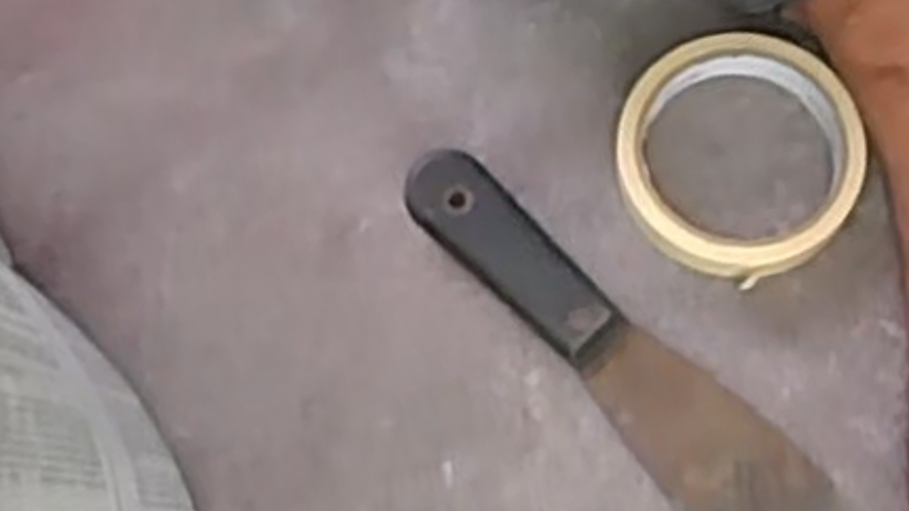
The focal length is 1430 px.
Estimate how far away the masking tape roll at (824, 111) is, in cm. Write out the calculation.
Endpoints: (742, 29), (742, 292)
Actual size ≈ 10.2 cm
Apparent size = 292 - 29 = 263 px
Depth = focal length · actual size / apparent size = 1430 · 10.2 / 263 = 55.5 cm
